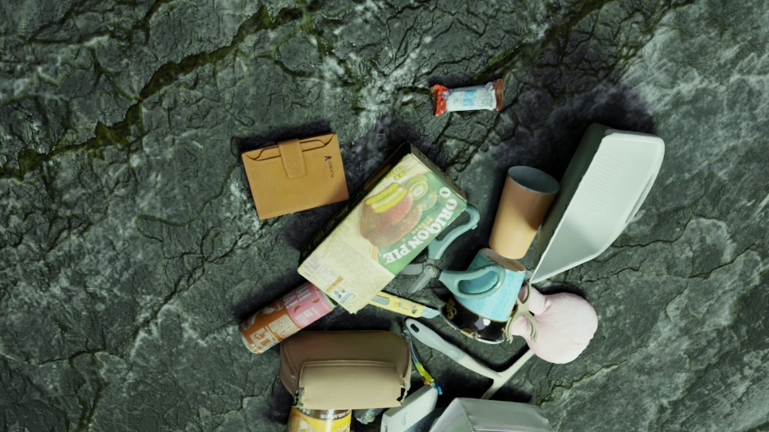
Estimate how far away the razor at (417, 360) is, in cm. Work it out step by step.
Edge pixels: (403, 331), (441, 394)
Actual size across the view ≈ 12.2 cm
Size in pixels = sqrt((441 - 403)^2 + (394 - 331)^2) = 74 px
Focal length ≈ 750 px
Depth = focal length * actual size / size in pixels = 750 * 12.2 / 74 = 123.6 cm
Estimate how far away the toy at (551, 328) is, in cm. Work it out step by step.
Edge pixels: (515, 315), (593, 337)
Actual size across the view ≈ 13.4 cm
Size in pixels = sqrt((593 - 515)^2 + (337 - 315)^2) = 81 px
Depth = focal length * actual size / size in pixels = 750 * 13.4 / 81 = 124.1 cm
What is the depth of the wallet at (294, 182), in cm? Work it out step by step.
Edge pixels: (249, 186), (343, 163)
Actual size across the view ≈ 13.3 cm
Size in pixels = sqrt((343 - 249)^2 + (186 - 163)^2) = 97 px
Depth = focal length * actual size / size in pixels = 750 * 13.3 / 97 = 102.8 cm
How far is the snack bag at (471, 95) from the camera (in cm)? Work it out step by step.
Edge pixels: (433, 100), (502, 94)
Actual size across the view ≈ 9.5 cm
Size in pixels = sqrt((502 - 433)^2 + (100 - 94)^2) = 69 px
Depth = focal length * actual size / size in pixels = 750 * 9.5 / 69 = 103.3 cm
